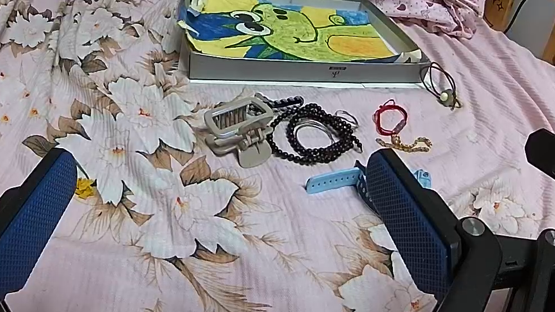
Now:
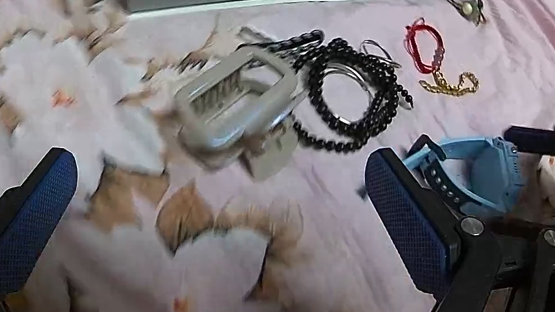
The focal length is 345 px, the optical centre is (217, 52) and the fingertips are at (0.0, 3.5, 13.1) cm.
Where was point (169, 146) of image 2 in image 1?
[197, 141]
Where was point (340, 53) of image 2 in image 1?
[313, 113]
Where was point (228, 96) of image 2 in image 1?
[236, 123]
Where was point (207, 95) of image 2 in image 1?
[222, 118]
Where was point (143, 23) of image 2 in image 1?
[198, 85]
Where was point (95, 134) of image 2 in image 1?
[158, 131]
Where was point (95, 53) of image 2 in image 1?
[166, 94]
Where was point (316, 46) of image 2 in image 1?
[298, 107]
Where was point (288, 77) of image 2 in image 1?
[266, 112]
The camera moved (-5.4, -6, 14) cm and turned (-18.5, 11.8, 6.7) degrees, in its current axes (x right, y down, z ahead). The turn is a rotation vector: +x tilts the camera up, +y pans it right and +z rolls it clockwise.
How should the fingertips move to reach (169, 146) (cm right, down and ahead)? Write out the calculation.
Same point in image 1: (197, 141)
Lens distortion: small
With the camera's turn undone = (197, 141) rotated by (18.5, -11.8, -6.7) degrees = (129, 34)
Shift in y = 34 - 146 = -112 px
Pixels from centre = 34 - 52 = -18 px
Depth = (focal length * move down - pixels from centre * move ahead) / shift = (345 * (-6) - (-18) * 14) / (-112) = (-2070 - (-252)) / (-112) = -1818 / (-112) = 16.2 cm
Right of the camera ≈ -2.3 cm
Down from the camera ≈ 4.6 cm
From the fingertips = (right, down, depth) - fingertips = (-2.3, 4.6, 16.2) - (0.0, 3.5, 13.1) = (-2.3, 1.1, 3.1) cm
Is that point where the fingertips would close? no
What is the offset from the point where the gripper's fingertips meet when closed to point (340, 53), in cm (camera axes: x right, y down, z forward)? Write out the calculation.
Same point in image 1: (313, 113)
Lens distortion: small
With the camera's turn undone = (313, 113) rotated by (18.5, -11.8, -6.7) degrees = (239, -7)
Shift in x = 239 - 340 = -101 px
Pixels from centre = 239 - 217 = 22 px
Depth = (focal length * move right - pixels from centre * move ahead) / shift = (345 * (-5.4) - 22 * 14) / (-101) = (-1863 - 308) / (-101) = -2171 / (-101) = 21.5 cm
Right of the camera ≈ 8.0 cm
Down from the camera ≈ 0.0 cm
From the fingertips = (right, down, depth) - fingertips = (8.0, 0.0, 21.5) - (0.0, 3.5, 13.1) = (8.0, -3.5, 8.4) cm
Is that point where the fingertips would close? no
